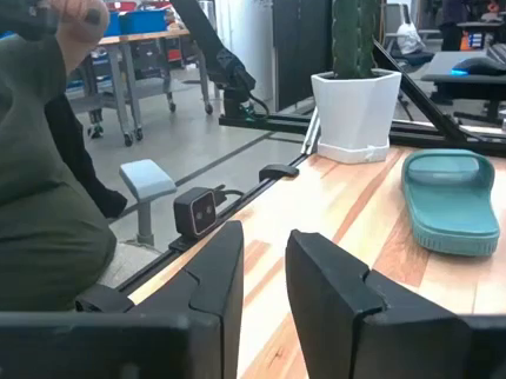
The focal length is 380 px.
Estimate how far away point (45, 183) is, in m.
0.55
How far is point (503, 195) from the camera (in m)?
0.50
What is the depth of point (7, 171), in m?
0.50
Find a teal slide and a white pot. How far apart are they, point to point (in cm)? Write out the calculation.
Teal slide: at (446, 174), depth ~ 51.1 cm
White pot: at (355, 102), depth ~ 60.1 cm
Offset in the image plane ~ 14.5 cm
Depth offset = 60.1 - 51.1 = 9.0 cm
Distance = sqrt(offset in the image plane**2 + depth offset**2) = sqrt(14.5**2 + 9.0**2) = 17.1 cm
